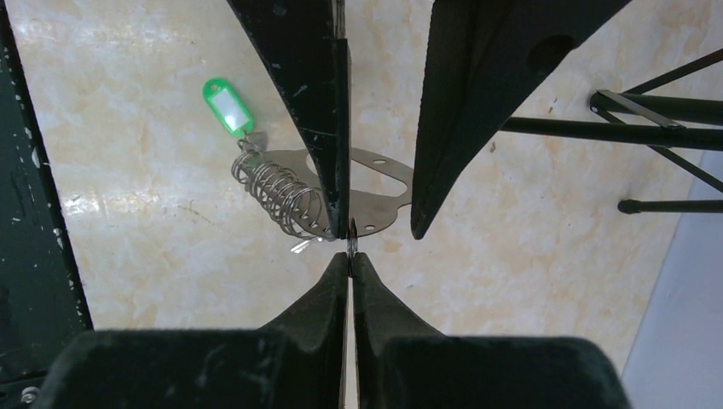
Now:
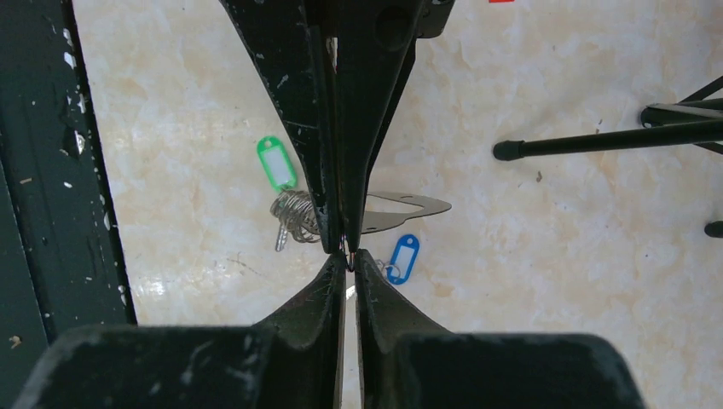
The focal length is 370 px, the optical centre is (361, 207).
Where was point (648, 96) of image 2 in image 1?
[600, 81]
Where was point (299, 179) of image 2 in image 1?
[260, 129]
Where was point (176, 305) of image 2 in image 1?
[121, 250]
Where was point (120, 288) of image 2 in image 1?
[56, 231]
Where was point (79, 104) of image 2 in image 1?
out of view
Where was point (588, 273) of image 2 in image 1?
[519, 237]
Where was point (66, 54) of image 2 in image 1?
out of view
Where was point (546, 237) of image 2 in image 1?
[490, 203]
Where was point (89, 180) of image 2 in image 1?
[9, 109]
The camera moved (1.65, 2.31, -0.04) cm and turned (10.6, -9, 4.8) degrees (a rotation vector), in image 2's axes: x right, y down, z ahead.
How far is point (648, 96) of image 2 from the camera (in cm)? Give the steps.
In image 1: (600, 81)
Lens distortion: small
With the camera's turn undone = (600, 81) rotated by (-10.6, 9, -4.8) degrees = (666, 120)
Disparity in y = 120 − 96 = 24 px
Pixels from centre = 120 − 207 = -87 px
Depth = (focal length × move down − pixels from centre × move ahead) ÷ disparity = (370 × 2.31 − (-87) × (-0.04)) ÷ 24 = (854.7 − 3.48) ÷ 24 = 851.22 ÷ 24 = 35.5 cm
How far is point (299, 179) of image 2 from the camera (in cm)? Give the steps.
In image 1: (260, 129)
Lens distortion: small
With the camera's turn undone = (260, 129) rotated by (-10.6, 9, -4.8) degrees = (319, 206)
Disparity in y = 206 − 179 = 27 px
Pixels from centre = 206 − 207 = -1 px
Depth = (focal length × move down − pixels from centre × move ahead) ÷ disparity = (370 × 2.31 − (-1) × (-0.04)) ÷ 27 = (854.7 − 0.04) ÷ 27 = 854.66 ÷ 27 = 31.7 cm
